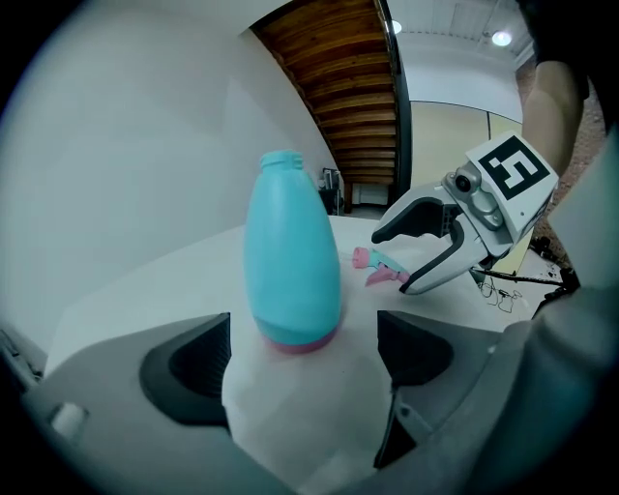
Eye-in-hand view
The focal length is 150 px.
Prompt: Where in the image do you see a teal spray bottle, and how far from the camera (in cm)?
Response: (289, 260), 9cm

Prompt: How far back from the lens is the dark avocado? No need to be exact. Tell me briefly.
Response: I don't see a dark avocado.

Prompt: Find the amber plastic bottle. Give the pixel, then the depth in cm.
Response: I can't spot any amber plastic bottle.

